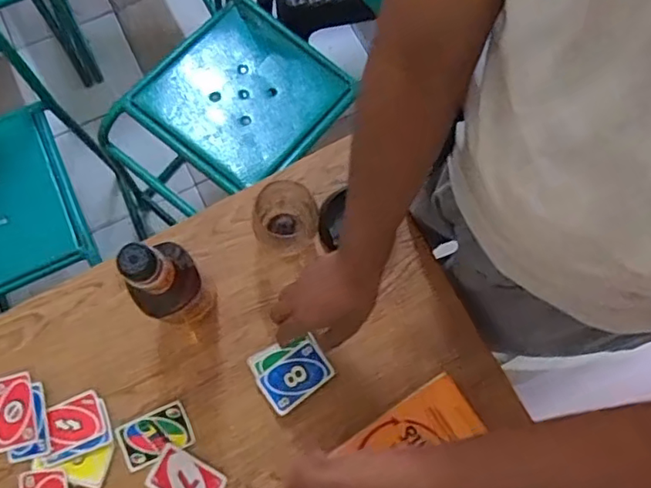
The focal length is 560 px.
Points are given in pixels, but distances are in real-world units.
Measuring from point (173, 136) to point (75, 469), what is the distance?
581mm

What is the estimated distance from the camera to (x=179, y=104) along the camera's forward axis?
1.027 m

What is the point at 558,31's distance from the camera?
288mm

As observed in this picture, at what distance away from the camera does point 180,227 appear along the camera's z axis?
735mm

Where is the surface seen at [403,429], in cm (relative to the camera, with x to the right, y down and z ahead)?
(9.3, 22.2, 69.9)

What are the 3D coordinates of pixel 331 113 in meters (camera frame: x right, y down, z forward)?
(0.010, -0.251, 1.073)

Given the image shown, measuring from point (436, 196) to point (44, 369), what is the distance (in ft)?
1.707

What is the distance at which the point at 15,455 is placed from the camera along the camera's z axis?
663 mm

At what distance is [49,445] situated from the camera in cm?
66.6

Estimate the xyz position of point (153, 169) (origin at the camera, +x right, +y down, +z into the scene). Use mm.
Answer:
(-438, -191, 1399)

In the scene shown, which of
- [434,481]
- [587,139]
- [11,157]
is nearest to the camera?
[587,139]

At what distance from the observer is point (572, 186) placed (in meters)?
0.361

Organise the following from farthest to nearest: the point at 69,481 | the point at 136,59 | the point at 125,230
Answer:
the point at 136,59 → the point at 125,230 → the point at 69,481

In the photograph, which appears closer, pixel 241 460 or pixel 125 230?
pixel 241 460

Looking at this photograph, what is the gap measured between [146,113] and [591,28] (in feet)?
2.888

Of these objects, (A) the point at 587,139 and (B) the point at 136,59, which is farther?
(B) the point at 136,59

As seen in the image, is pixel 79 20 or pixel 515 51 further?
pixel 79 20

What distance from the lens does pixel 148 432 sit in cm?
68.4

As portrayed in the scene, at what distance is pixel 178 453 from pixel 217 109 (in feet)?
2.049

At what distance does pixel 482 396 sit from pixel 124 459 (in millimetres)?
441

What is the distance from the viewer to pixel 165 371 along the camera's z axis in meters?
0.699

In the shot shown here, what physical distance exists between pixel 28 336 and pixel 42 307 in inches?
1.52

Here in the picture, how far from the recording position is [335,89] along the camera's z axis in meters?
1.091
